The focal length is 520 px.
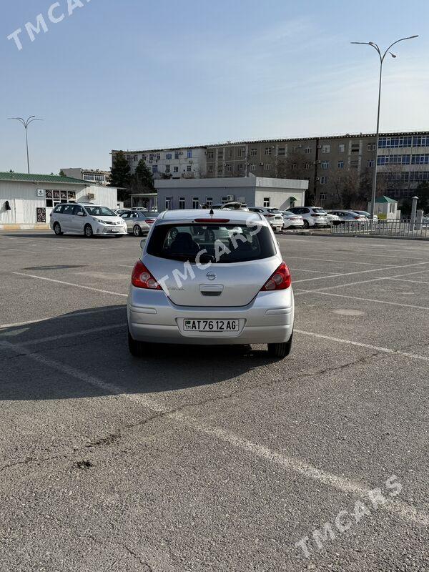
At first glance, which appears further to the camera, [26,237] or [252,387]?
[26,237]

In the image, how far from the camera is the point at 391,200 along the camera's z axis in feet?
185

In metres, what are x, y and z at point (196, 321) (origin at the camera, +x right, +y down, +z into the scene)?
(-0.18, 0.35, 5.15)

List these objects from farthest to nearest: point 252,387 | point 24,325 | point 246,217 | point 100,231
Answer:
point 100,231 → point 24,325 → point 246,217 → point 252,387

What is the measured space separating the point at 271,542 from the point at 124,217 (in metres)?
29.2

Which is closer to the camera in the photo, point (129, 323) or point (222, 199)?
point (129, 323)

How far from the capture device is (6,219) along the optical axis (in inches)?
1598

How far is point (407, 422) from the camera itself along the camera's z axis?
4.16 metres

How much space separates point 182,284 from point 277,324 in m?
1.03

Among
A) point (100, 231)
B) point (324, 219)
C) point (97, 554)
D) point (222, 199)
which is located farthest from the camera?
point (222, 199)

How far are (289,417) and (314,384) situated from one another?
895mm

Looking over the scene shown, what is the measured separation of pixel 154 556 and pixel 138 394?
86.2 inches

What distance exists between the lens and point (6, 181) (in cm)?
4059

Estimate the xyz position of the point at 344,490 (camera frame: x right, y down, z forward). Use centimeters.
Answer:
(78, 123, 315)

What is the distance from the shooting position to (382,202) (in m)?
54.8

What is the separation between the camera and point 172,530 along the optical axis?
2.71 meters

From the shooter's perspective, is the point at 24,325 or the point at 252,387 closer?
the point at 252,387

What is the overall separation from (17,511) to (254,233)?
3634mm

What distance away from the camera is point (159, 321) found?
517 cm

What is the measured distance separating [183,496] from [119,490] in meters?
0.39

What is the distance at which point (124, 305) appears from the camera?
8.74 metres

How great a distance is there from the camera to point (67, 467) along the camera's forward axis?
11.0 ft

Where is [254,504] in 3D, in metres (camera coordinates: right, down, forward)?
(0.23, 1.24, 2.96)
